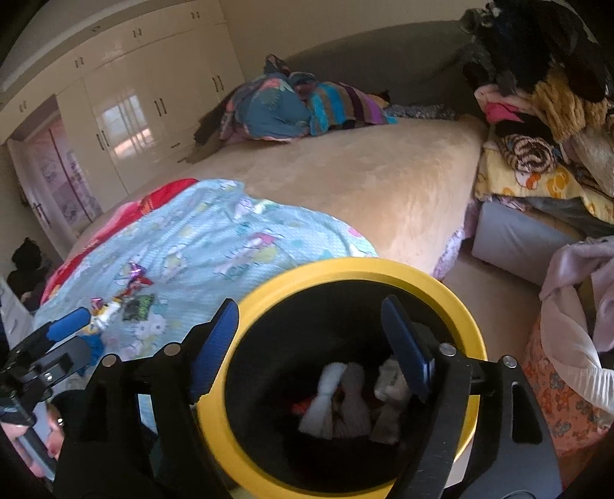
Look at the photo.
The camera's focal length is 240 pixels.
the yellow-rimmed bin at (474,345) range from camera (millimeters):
149
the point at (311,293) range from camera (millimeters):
279
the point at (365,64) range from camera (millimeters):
1177
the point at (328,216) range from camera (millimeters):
415
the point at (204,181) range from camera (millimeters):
683
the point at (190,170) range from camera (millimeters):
1296
